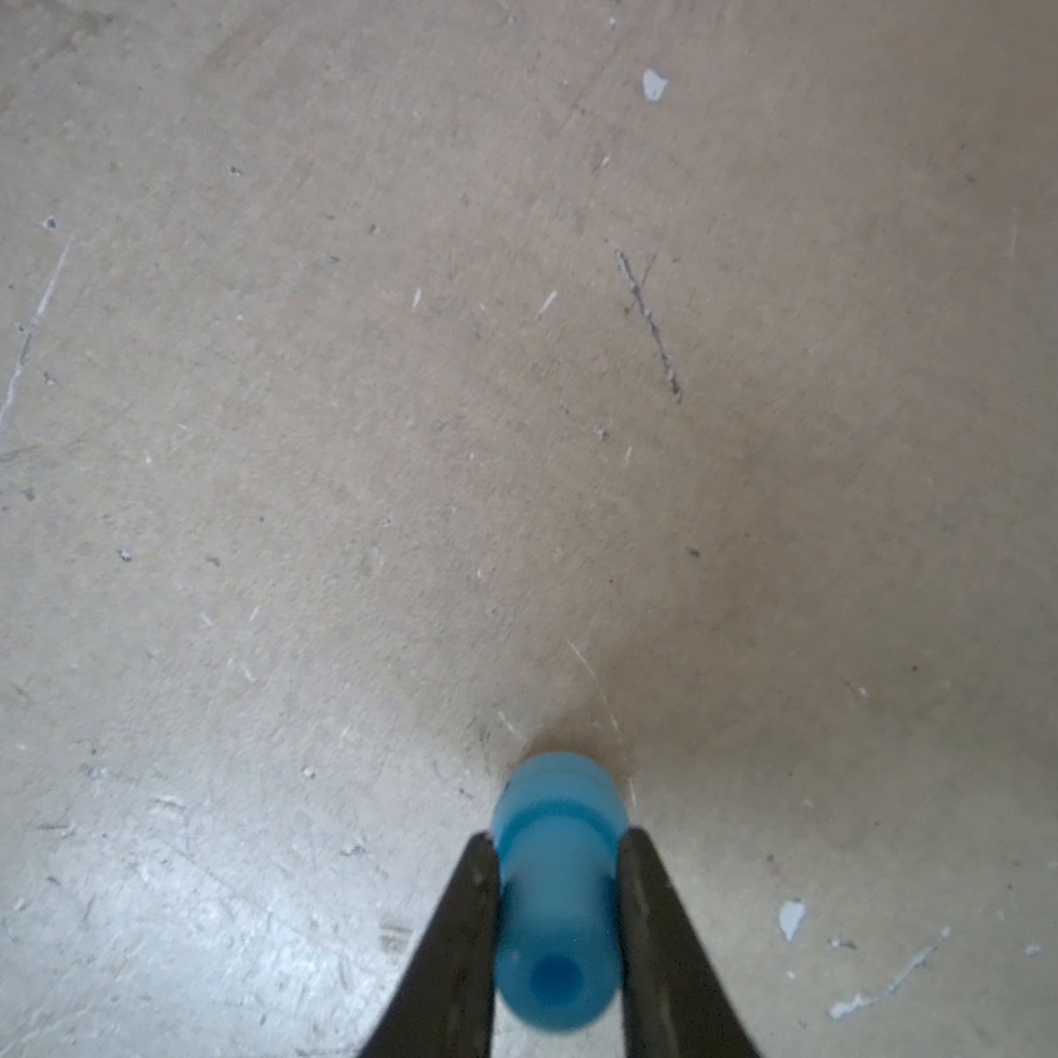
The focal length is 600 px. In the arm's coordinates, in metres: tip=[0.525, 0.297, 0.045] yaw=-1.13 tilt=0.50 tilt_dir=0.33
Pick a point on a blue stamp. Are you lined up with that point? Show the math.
Blue stamp: at (558, 907)
Going straight down, the gripper lands at: (556, 865)
Offset right in the image ≈ -0.001 m
Offset up in the image ≈ 0.003 m
Image right, in the arm's axes = (cos(yaw), sin(yaw)) = (cos(-1.13), sin(-1.13)) = (0.427, -0.904)
Image up, in the arm's axes = (-sin(yaw), cos(yaw)) = (0.904, 0.427)
Move = offset right × image right + offset up × image up = -0.001 × (0.427, -0.904) + 0.003 × (0.904, 0.427) = (0.002, 0.002) m
Target = tip + move = (0.525, 0.297) + (0.002, 0.002) = (0.527, 0.299) m
Length of the move = √(0.002² + 0.002²) = 0.003 m
Lined up (within 0.02 m)? 0.003 < 0.02, so yes
